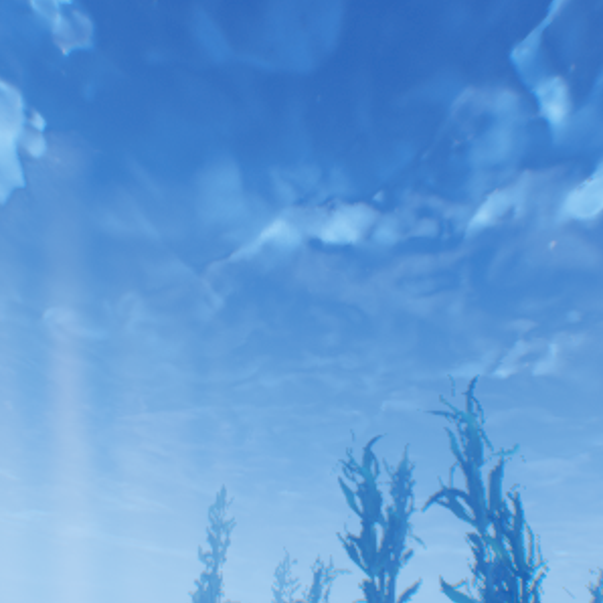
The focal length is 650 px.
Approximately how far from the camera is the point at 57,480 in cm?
3404

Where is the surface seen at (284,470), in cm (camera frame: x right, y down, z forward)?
(-82, 759, 2817)

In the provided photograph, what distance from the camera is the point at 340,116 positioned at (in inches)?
476

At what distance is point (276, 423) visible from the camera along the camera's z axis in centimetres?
2398

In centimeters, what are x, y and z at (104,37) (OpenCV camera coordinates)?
(-338, -442, 1125)

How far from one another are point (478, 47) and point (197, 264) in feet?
27.2

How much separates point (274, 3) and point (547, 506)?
24657 millimetres

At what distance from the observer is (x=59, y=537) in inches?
1845

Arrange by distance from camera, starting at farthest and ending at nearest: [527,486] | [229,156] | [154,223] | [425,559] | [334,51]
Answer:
[425,559]
[527,486]
[154,223]
[229,156]
[334,51]

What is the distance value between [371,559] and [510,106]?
7842 millimetres

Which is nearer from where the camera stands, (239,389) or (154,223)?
(154,223)

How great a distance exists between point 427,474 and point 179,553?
26974mm

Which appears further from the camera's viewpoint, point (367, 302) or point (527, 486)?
point (527, 486)

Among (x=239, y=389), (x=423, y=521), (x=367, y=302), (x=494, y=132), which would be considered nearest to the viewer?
(x=494, y=132)

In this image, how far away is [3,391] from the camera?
80.6 ft

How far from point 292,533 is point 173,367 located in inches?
787

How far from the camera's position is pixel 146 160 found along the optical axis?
44.3ft

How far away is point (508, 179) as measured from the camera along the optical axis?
1291 centimetres

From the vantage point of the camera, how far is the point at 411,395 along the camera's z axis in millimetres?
20794

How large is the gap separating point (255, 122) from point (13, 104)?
4767mm

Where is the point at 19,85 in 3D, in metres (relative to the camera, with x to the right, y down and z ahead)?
(-5.33, -3.99, 12.27)

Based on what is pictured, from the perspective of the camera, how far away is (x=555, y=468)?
24306 mm

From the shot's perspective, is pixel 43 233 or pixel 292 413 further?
pixel 292 413
